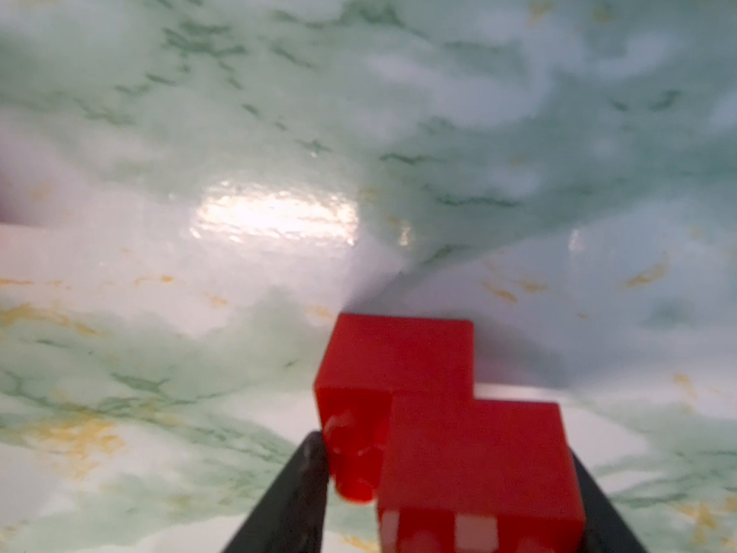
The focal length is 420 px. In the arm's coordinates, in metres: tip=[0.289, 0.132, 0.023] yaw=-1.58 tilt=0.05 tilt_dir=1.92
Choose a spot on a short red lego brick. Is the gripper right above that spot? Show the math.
Short red lego brick: pixel (387, 355)
Where the gripper would land: (421, 401)
Offset right in the image ≈ -0.006 m
Offset up in the image ≈ 0.027 m
Image right, in the arm's axes = (cos(yaw), sin(yaw)) = (cos(-1.58), sin(-1.58)) = (-0.009, -1.000)
Image up, in the arm's axes = (-sin(yaw), cos(yaw)) = (1.000, -0.009)
Move = offset right × image right + offset up × image up = -0.006 × (-0.009, -1.000) + 0.027 × (1.000, -0.009) = (0.027, 0.006) m
Target = tip + move = (0.289, 0.132) + (0.027, 0.006) = (0.316, 0.138) m
Length of the move = √(0.027² + 0.006²) = 0.028 m
Lined up (within 0.02 m)? 0.028 ≥ 0.02, so no
